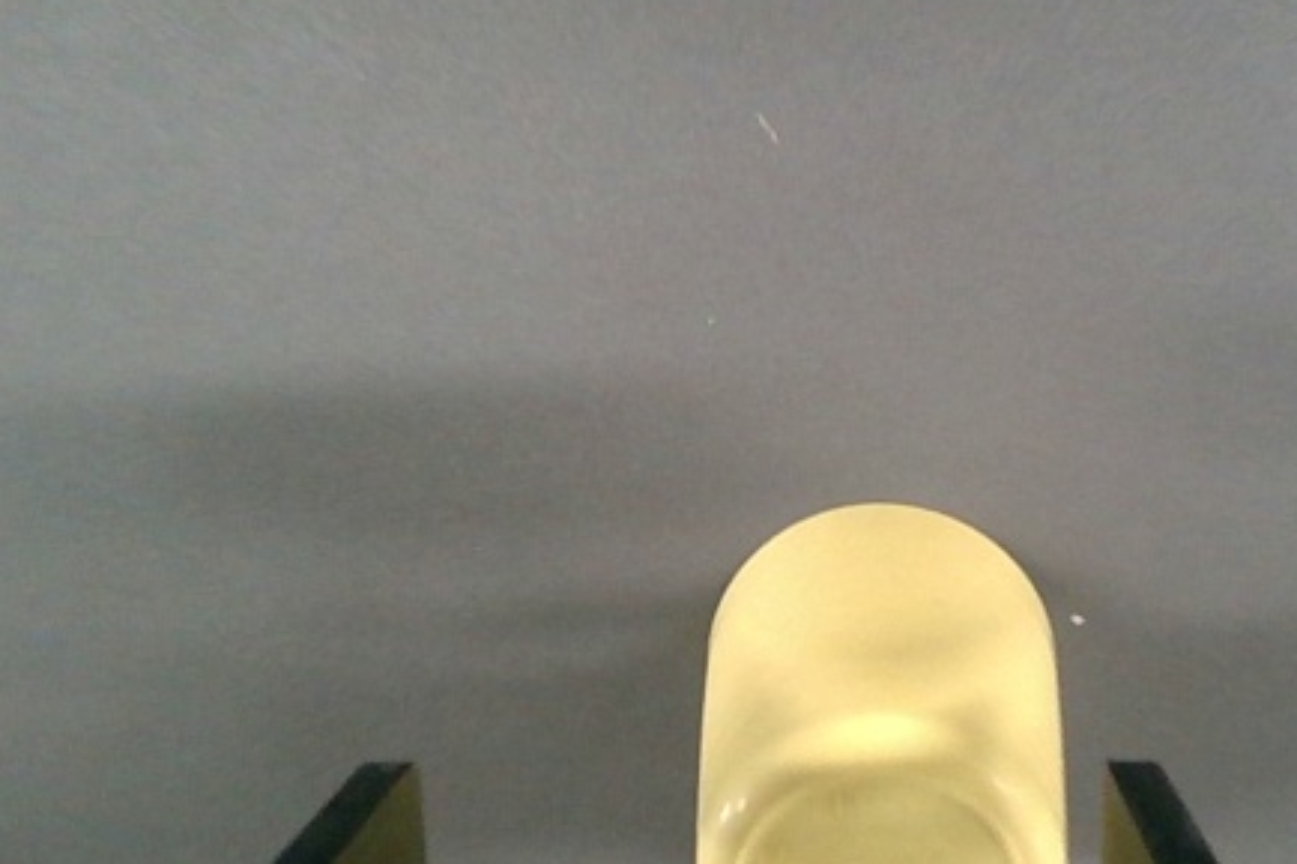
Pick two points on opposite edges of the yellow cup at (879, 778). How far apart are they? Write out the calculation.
Real size ~ 5.8 cm
Edge pixels: (700, 778), (1062, 778)
Size in the image = 1062 - 700 = 362 px
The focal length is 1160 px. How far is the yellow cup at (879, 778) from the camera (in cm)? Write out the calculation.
Distance from the camera = focal length * real size / size in the image = 1160 * 5.8 / 362 = 18.6 cm
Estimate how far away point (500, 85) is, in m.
0.233
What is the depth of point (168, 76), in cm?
23.5
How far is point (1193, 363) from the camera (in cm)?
24.0
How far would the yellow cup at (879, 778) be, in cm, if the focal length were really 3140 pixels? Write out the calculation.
Distance from the camera = focal length * real size / size in the image = 3140 * 5.8 / 362 = 50.3 cm
